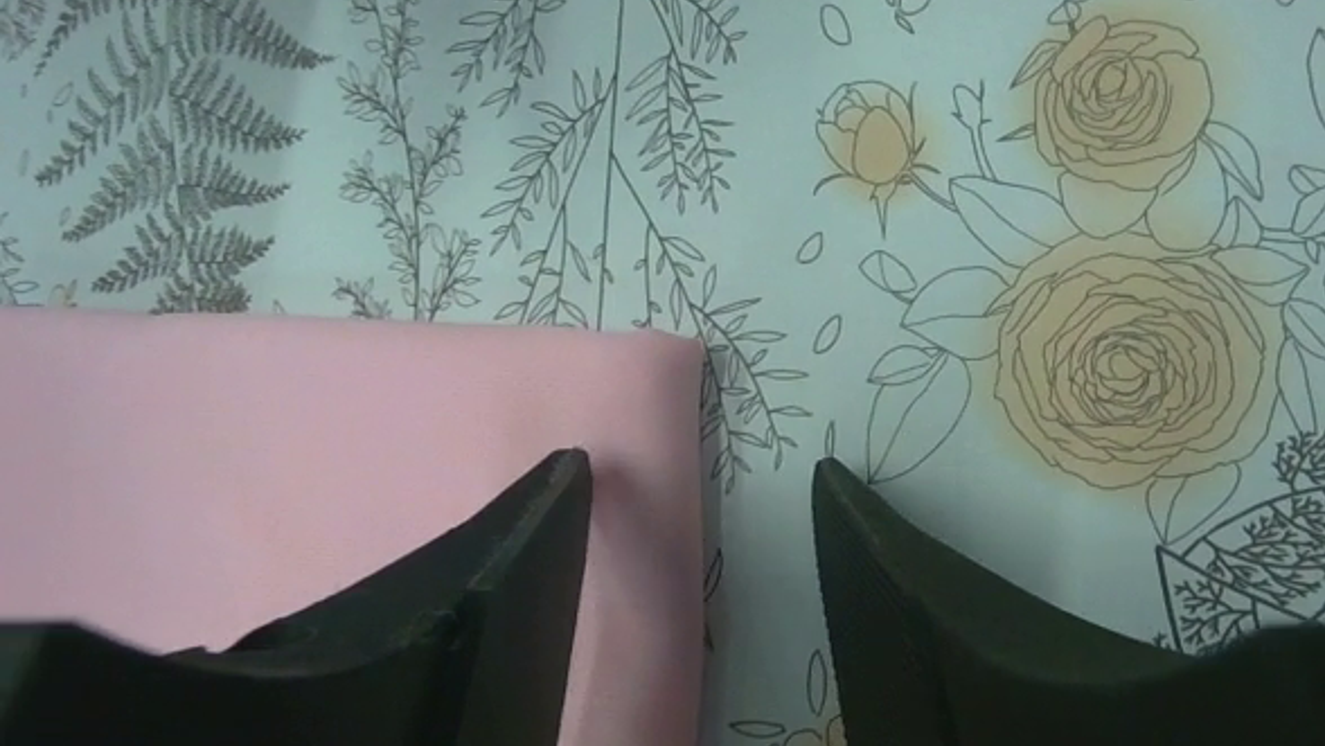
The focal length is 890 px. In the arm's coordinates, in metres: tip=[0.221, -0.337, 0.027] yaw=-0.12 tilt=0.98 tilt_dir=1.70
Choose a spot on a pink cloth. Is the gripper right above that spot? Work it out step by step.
Pink cloth: at (208, 472)
Spot straight below the gripper: (720, 468)
Offset right in the picture ≈ -0.116 m
Offset up in the picture ≈ -0.003 m
Picture right, in the arm's axes = (cos(yaw), sin(yaw)) = (cos(-0.12), sin(-0.12)) = (0.993, -0.120)
Picture up, in the arm's axes = (-sin(yaw), cos(yaw)) = (0.120, 0.993)
Move = offset right × picture right + offset up × picture up = -0.116 × (0.993, -0.120) + (-0.003) × (0.120, 0.993) = (-0.116, 0.011) m
Goal = tip + move = (0.221, -0.337) + (-0.116, 0.011) = (0.105, -0.326) m
Distance to move = √((-0.116)² + 0.011²) = 0.117 m
Lined up (within 0.02 m)? 0.117 ≥ 0.02, so no
